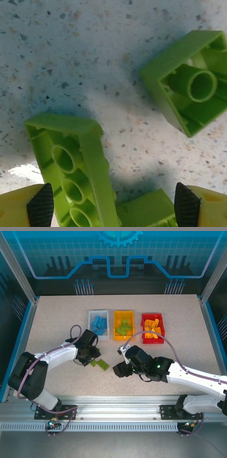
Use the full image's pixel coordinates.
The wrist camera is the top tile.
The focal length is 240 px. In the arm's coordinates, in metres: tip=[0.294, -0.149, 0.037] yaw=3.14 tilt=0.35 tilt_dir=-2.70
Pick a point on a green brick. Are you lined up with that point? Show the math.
Green brick: at (76, 184)
Going straight down, the gripper lands at: (112, 193)
Gap right in the picture ≈ -0.014 m
Gap up in the picture ≈ 0.004 m
Picture right, in the arm's axes = (cos(yaw), sin(yaw)) = (cos(3.14), sin(3.14)) = (-1.000, 0.002)
Picture up, in the arm's axes = (-sin(yaw), cos(yaw)) = (-0.002, -1.000)
Move = gap right * picture right + gap up * picture up = -0.014 * (-1.000, 0.002) + 0.004 * (-0.002, -1.000) = (0.014, -0.004) m
Goal = tip + move = (0.294, -0.149) + (0.014, -0.004) = (0.308, -0.153) m
Length of the move = sqrt(0.014^2 + (-0.004)^2) = 0.015 m
Lined up (within 0.02 m)? 0.015 < 0.02, so yes
